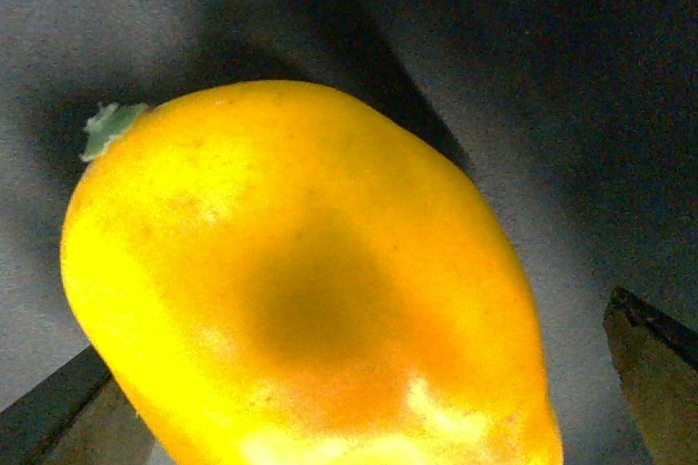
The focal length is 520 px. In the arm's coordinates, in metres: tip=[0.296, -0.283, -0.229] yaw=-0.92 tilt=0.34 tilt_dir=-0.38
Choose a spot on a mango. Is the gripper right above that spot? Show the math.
Mango: pixel (314, 309)
Where the gripper would land: (381, 301)
Error right in the image ≈ -0.020 m
Error up in the image ≈ 0.017 m
Image right, in the arm's axes = (cos(yaw), sin(yaw)) = (cos(-0.92), sin(-0.92)) = (0.606, -0.796)
Image up, in the arm's axes = (-sin(yaw), cos(yaw)) = (0.796, 0.606)
Move = error right × image right + error up × image up = -0.020 × (0.606, -0.796) + 0.017 × (0.796, 0.606) = (0.001, 0.026) m
Target = tip + move = (0.296, -0.283) + (0.001, 0.026) = (0.297, -0.257) m
Distance to move = √(0.001² + 0.026²) = 0.026 m
Lined up (within 0.02 m)? 0.026 ≥ 0.02, so no
